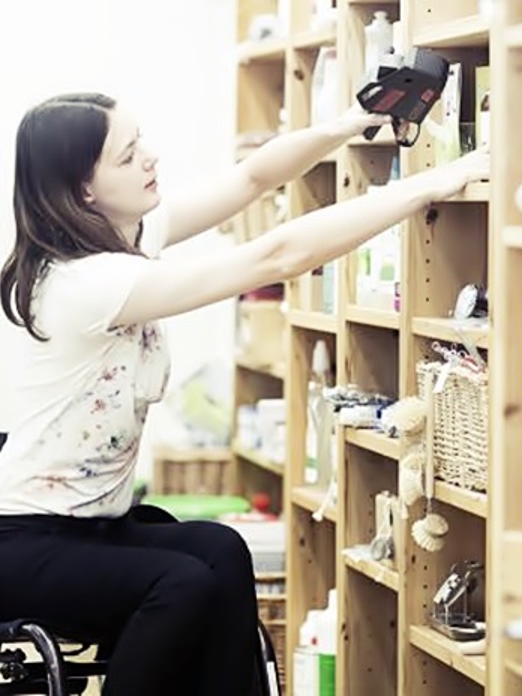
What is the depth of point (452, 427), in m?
3.53
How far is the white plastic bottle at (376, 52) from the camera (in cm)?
397.7
